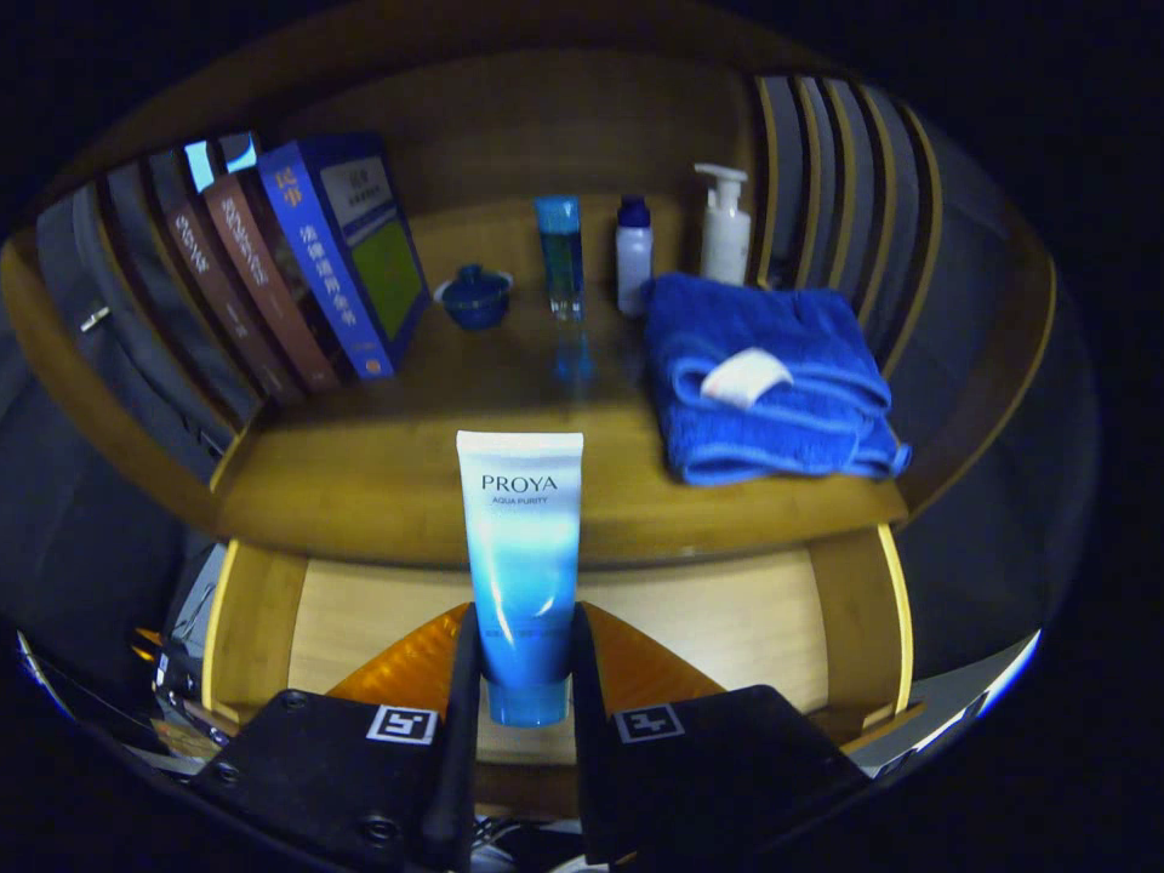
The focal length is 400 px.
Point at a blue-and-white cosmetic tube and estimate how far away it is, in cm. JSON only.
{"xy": [520, 546], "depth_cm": 11.7}
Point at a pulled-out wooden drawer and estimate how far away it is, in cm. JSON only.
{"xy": [714, 618], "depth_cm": 25.9}
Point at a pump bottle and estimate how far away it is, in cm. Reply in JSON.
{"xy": [724, 224], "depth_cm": 25.5}
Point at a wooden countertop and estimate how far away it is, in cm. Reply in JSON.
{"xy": [399, 485], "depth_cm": 25.2}
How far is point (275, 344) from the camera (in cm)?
28.7
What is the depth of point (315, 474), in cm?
26.8
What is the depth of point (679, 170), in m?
0.277
